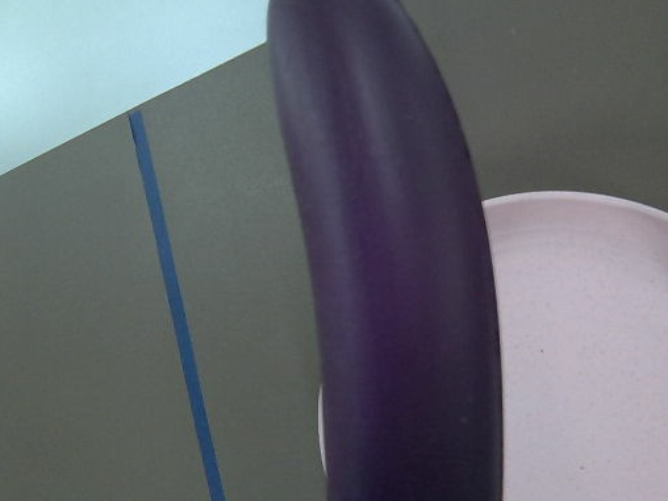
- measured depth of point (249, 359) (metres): 0.337
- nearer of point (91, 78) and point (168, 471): point (168, 471)
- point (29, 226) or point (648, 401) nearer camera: point (648, 401)
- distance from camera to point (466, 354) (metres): 0.090
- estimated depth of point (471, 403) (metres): 0.090
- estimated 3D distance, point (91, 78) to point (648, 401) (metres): 0.472
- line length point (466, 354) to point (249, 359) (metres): 0.260
